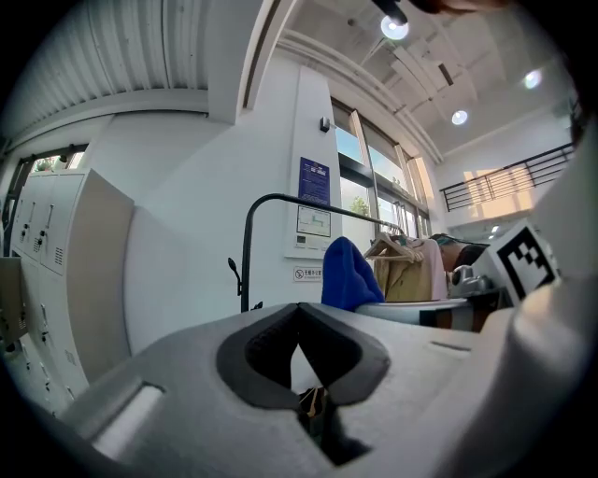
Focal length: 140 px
| the cloth at (348, 275) distance from lens | 13 cm |
| camera depth of the surface at (363, 288) | 13 cm |
| sensor-to-surface at (307, 234) distance | 104 cm |
| the pole at (248, 252) depth value | 43 cm |
| farther from lens, the surface at (377, 271) or the surface at (388, 205) | the surface at (388, 205) |
| the cloth at (348, 275)–the pole at (248, 252) distance | 37 cm |
| real distance the surface at (243, 158) to the surface at (377, 271) | 135 cm |
